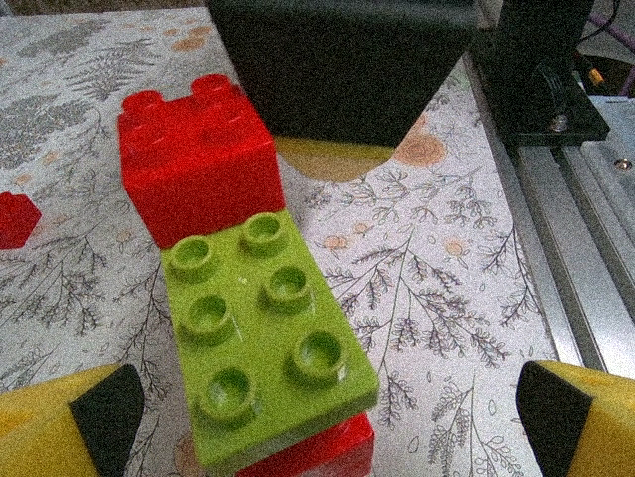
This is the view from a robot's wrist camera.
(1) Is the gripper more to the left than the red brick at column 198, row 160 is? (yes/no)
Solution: no
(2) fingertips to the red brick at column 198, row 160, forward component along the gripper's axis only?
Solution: 0.8cm from the fingertips.
